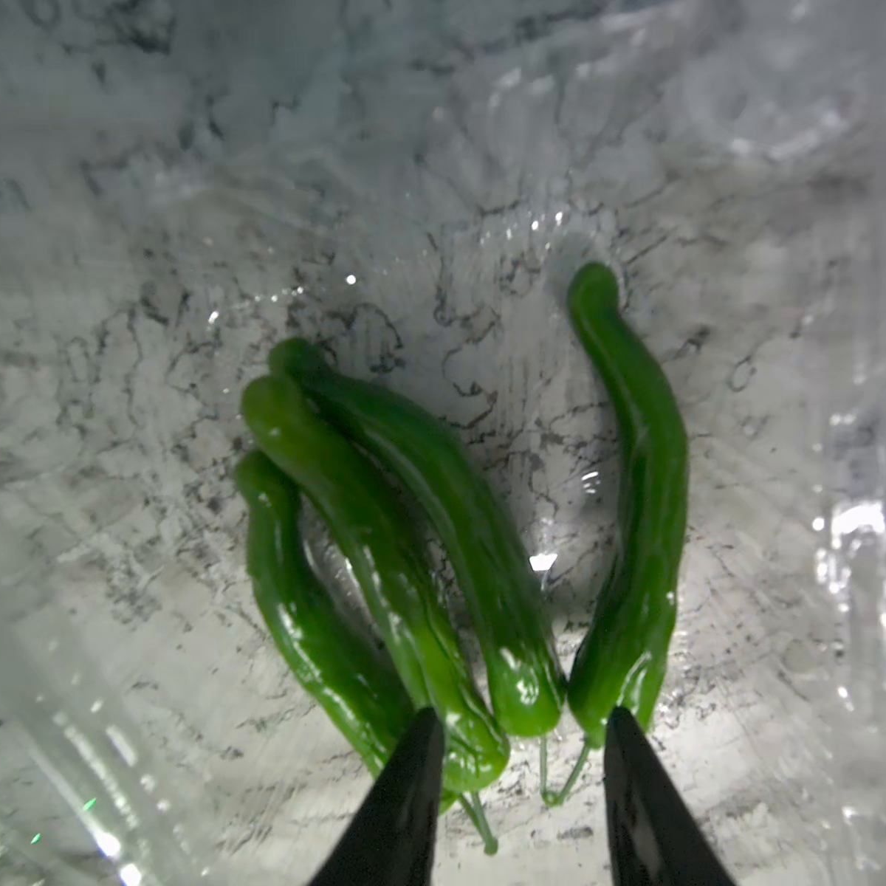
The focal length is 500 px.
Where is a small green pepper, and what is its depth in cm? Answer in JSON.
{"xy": [342, 484], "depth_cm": 9.9}
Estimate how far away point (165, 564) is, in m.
0.12
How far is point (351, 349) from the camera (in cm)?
10.8
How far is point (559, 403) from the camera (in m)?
0.11
